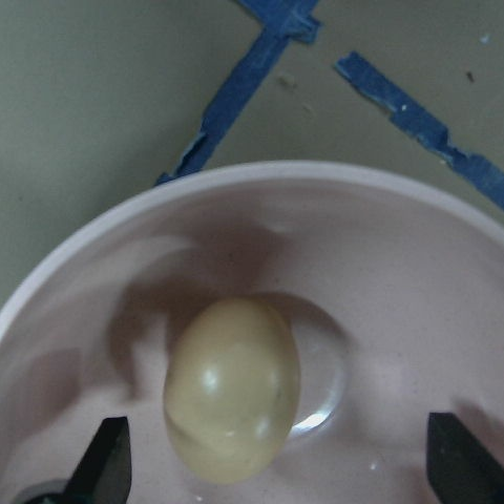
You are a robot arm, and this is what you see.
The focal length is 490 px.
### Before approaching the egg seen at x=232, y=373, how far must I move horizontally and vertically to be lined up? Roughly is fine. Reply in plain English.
Translate 1 centimeter to the left and 2 centimeters up.

